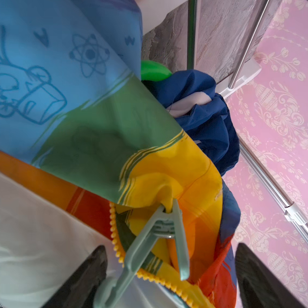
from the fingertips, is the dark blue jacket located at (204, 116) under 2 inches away Nope.
